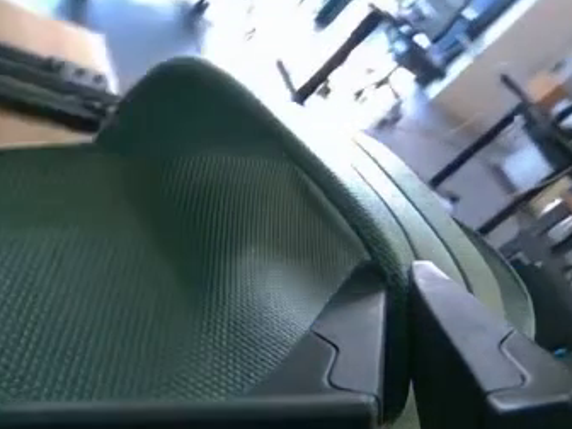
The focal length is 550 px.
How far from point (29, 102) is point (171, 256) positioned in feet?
1.41

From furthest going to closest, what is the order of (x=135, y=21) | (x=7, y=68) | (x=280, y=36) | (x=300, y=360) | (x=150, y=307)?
(x=280, y=36), (x=135, y=21), (x=7, y=68), (x=150, y=307), (x=300, y=360)

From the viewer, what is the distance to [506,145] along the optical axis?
11.972 ft

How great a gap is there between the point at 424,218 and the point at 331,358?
67 millimetres

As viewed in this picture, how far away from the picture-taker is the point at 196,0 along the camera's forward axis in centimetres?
339.6

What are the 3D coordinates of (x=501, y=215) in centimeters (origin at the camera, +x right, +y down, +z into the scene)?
(122.6, 0.6, 302.6)

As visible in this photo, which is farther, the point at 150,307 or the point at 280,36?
the point at 280,36

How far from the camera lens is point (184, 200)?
6.95 inches

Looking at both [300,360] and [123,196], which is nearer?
[300,360]

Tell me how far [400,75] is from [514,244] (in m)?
2.27

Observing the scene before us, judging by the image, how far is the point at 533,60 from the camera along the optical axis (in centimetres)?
427.3

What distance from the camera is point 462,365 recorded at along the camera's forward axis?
0.212 ft

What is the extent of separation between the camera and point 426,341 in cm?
7.9

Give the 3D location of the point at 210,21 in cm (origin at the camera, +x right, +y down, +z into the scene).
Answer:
(-45.3, -117.9, 337.9)

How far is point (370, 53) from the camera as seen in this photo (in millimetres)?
4180

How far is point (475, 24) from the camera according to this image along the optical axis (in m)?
4.30

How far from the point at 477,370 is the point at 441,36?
15.563 ft

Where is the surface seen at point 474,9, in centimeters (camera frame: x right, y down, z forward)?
(151.2, -164.7, 422.5)

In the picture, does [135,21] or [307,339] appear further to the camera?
[135,21]

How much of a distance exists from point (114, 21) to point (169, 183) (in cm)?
274.7

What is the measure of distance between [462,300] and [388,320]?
0.039 ft

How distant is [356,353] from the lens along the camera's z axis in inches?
2.68

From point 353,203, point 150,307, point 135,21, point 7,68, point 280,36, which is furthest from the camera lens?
point 280,36
